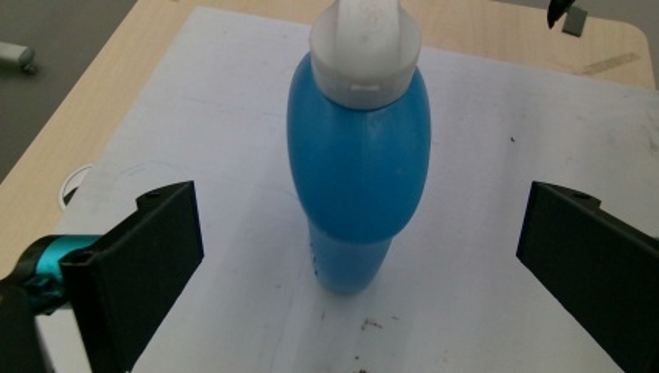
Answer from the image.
How far does the camera sit from point (277, 310)? No need to be exact.
Answer: 24 cm
how much deeper in the frame is point (505, 280) than point (414, 182)
No need to be exact.
Answer: 14 cm
I want to know how far point (532, 86) is from the camera. No need to be exact.
Answer: 33 cm
how far is point (655, 173) from point (505, 280) in real life
No need to be exact.
Answer: 17 cm
the depth at point (655, 173)? No need to be exact.
Answer: 29 cm
If you measured from the camera, how much farther would point (205, 185) be than point (372, 229)? No need to be exact.
Answer: 17 cm
What is the distance between point (372, 229) and point (414, 182), measured point to point? No need to be exact.
Answer: 2 cm
